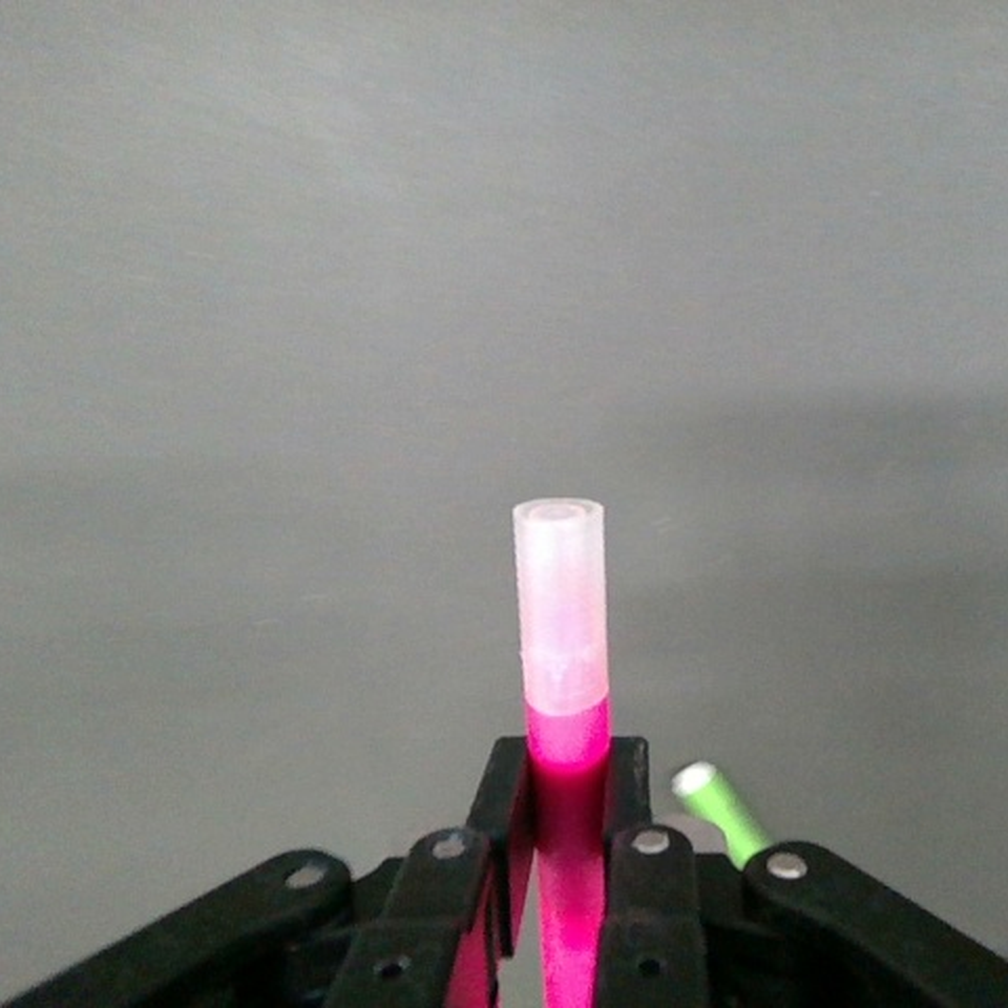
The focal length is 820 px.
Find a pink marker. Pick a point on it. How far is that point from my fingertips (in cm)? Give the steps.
Where the fingertips would meet: pixel (572, 820), depth: about 16.4 cm
Pink marker: pixel (559, 534), depth: about 13.4 cm
Forward = object depth - fingertip depth = 13.4 - 16.4 = -3.0 cm
Right of the fingertips: about 0.0 cm
Down from the fingertips: about -5.9 cm
Total distance = sqrt(forward^2 + right^2 + down^2) = sqrt((-3.0)^2 + 0.0^2 + (-5.9)^2) = 6.6 cm
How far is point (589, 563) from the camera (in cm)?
13.7
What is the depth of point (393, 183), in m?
0.32
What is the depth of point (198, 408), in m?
0.34
